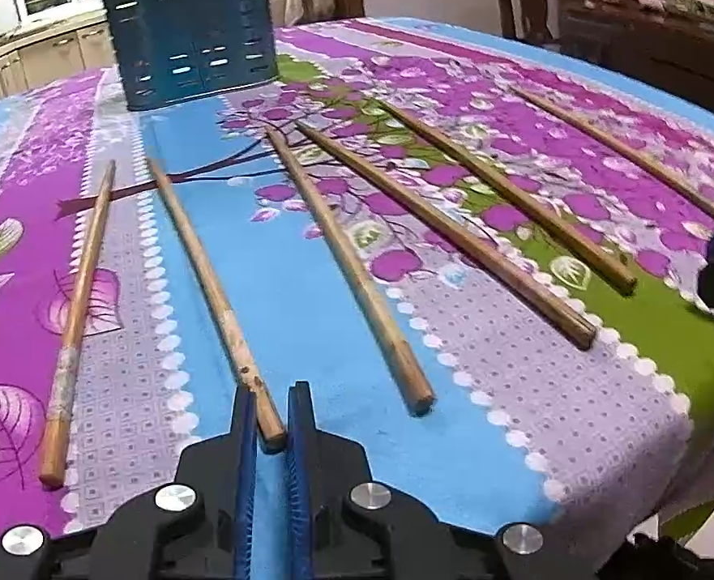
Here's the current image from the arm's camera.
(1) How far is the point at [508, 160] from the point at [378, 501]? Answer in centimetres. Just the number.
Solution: 23
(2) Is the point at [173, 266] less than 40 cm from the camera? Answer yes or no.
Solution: yes
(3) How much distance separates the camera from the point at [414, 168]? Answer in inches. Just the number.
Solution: 10
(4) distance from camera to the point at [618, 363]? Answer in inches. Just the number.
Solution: 6
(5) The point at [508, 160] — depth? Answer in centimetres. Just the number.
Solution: 26
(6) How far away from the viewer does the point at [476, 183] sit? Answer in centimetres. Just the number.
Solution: 24
